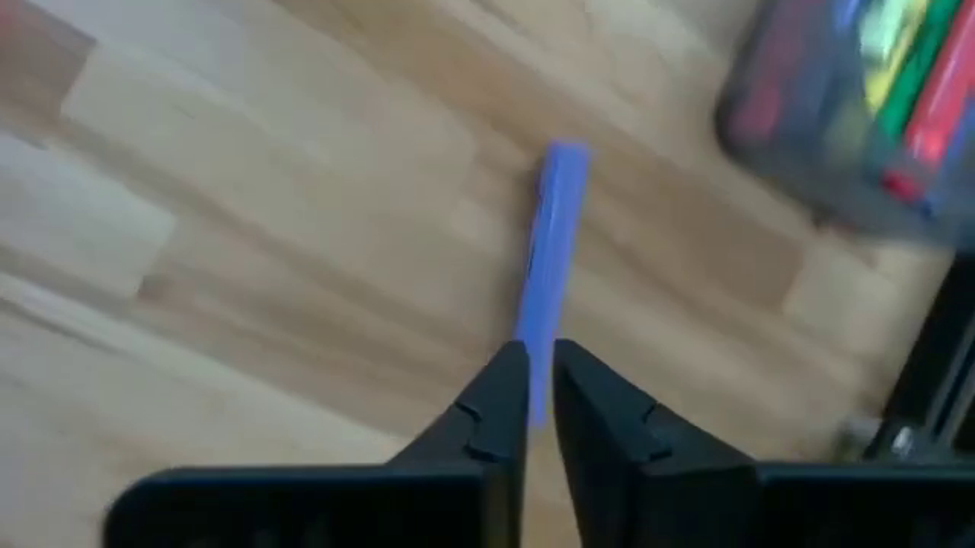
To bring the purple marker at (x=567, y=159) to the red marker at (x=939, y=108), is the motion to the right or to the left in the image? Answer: Right
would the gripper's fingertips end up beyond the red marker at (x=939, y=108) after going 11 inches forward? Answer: Yes
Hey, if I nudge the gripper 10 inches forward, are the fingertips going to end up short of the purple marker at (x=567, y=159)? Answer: No
